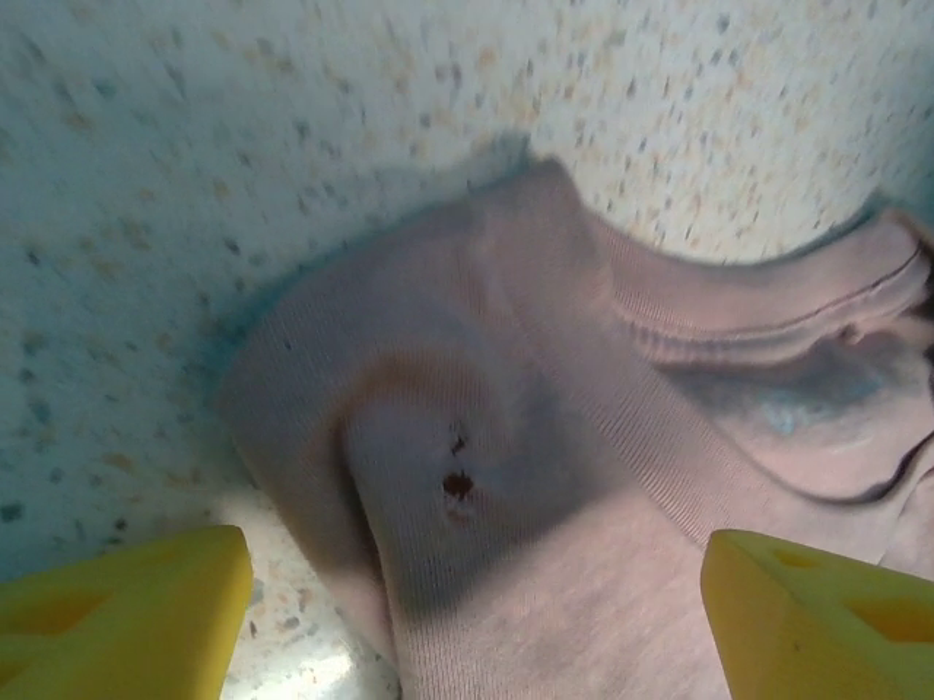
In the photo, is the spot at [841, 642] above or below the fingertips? below
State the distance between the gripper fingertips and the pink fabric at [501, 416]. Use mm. 26 mm
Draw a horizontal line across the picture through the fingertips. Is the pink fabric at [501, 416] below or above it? above
